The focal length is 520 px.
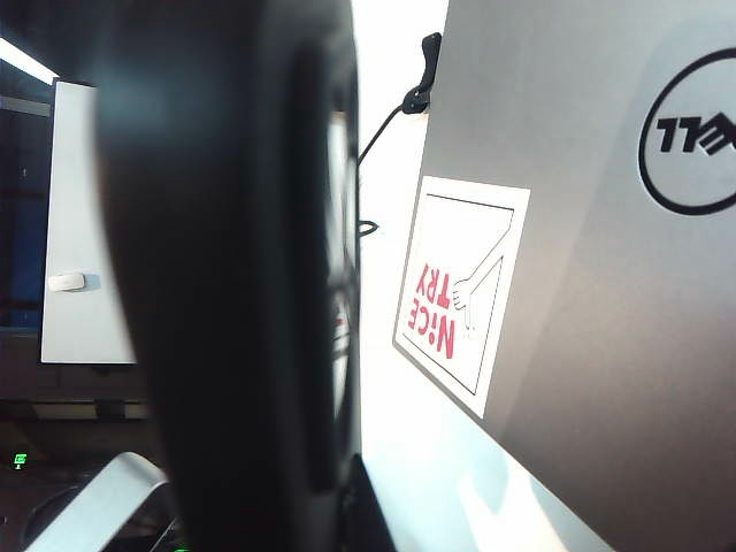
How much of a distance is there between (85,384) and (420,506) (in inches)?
170.24

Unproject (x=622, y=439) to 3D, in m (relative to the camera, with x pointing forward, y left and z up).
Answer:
(0.145, -0.068, -0.046)

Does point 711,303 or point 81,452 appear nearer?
point 711,303

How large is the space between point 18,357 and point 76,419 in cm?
62.1

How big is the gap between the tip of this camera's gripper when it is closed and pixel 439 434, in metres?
0.188

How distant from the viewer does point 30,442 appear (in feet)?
12.959

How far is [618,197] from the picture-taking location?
154mm

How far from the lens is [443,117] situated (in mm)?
261

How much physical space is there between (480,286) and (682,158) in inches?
3.76

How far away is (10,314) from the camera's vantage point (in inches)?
146.40

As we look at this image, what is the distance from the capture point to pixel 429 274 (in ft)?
0.851

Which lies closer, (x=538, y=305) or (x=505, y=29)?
(x=538, y=305)

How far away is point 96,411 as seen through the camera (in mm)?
4012

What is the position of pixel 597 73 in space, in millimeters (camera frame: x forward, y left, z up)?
(166, -70, 63)

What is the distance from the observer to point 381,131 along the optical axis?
389mm

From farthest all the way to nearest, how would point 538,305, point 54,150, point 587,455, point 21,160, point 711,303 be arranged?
1. point 21,160
2. point 54,150
3. point 538,305
4. point 587,455
5. point 711,303

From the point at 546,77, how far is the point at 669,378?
11.3 centimetres

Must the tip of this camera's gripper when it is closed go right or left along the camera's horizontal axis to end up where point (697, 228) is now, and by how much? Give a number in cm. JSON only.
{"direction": "right", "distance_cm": 8.8}

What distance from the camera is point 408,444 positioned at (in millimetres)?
305

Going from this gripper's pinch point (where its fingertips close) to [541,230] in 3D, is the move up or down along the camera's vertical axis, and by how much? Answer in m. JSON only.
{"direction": "up", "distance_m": 0.053}

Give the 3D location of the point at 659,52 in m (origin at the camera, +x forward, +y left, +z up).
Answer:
(0.144, -0.078, 0.061)

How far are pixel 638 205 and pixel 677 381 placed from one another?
4.8cm

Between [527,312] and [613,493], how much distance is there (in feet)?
0.210

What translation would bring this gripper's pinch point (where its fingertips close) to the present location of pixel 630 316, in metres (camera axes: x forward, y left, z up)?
(0.050, -0.080, 0.025)

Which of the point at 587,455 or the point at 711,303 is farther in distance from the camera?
the point at 587,455

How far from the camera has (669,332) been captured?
0.134m

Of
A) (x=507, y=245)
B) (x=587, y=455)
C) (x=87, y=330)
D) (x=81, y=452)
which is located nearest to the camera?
(x=587, y=455)
